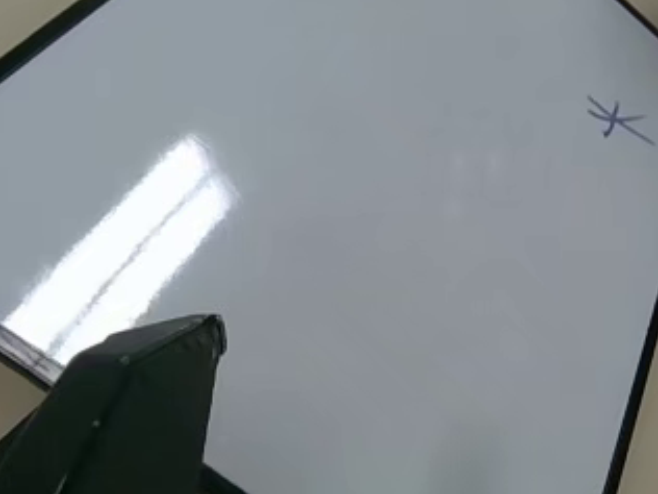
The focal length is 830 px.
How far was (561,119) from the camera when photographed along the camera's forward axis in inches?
11.67

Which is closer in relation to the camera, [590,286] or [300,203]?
[300,203]

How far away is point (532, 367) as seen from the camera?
238mm

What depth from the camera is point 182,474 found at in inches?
3.52

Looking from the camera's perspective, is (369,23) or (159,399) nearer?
(159,399)

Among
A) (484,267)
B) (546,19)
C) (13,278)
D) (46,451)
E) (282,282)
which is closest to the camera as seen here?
(46,451)

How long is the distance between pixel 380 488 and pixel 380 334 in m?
0.041

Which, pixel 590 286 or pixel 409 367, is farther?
pixel 590 286

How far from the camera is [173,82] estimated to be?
0.226 metres

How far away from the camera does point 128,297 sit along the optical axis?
7.64 inches

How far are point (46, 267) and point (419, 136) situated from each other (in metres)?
0.122

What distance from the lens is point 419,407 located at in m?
0.216

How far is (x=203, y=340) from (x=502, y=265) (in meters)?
0.165

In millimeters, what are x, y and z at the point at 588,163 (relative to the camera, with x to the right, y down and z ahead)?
(95, -30, 292)

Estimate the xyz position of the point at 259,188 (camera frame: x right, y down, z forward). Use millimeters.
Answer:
(-18, -15, 224)

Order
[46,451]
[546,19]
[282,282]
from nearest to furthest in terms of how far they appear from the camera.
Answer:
1. [46,451]
2. [282,282]
3. [546,19]

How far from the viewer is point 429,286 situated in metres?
0.235

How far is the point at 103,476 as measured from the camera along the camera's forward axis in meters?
0.069

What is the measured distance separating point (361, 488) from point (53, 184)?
0.102 metres

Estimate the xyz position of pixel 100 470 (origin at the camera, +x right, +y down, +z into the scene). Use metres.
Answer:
(-0.018, 0.018, 0.069)

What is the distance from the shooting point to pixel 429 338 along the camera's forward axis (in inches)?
8.94

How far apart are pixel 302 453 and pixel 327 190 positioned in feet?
0.248

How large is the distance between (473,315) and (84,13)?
0.436 ft
